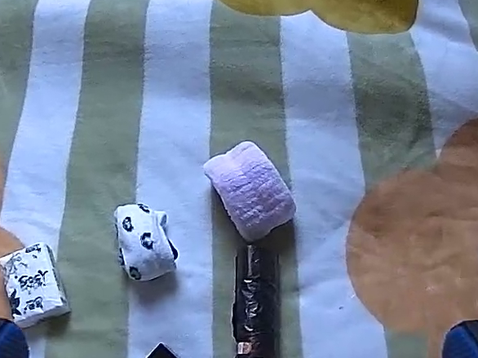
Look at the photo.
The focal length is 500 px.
Explaining to a person looking back at the camera: is the panda-print roll at (x=143, y=241) on their left or right relative to the black tube at (x=258, y=335)?
Answer:
Right
Quick one: tapping the black tube at (x=258, y=335) to move it nearer the floral tissue pack at (x=36, y=285). right or left side, as seen in the image?
Answer:
Right
A bar sliding in from the left side of the image would reach which one last, the floral tissue pack at (x=36, y=285) or the panda-print roll at (x=143, y=241)?
Answer:
The panda-print roll
